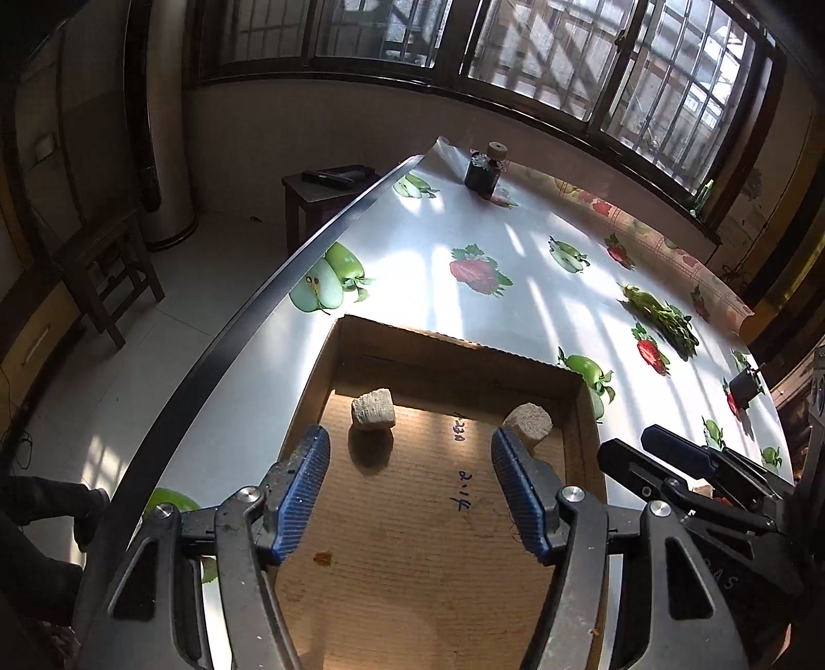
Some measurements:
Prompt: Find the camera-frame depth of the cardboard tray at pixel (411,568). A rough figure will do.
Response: 156 millimeters.

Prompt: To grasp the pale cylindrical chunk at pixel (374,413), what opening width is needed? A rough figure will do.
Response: 27 millimeters.

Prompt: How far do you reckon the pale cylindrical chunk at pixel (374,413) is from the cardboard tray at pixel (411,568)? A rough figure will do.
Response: 101 millimeters.

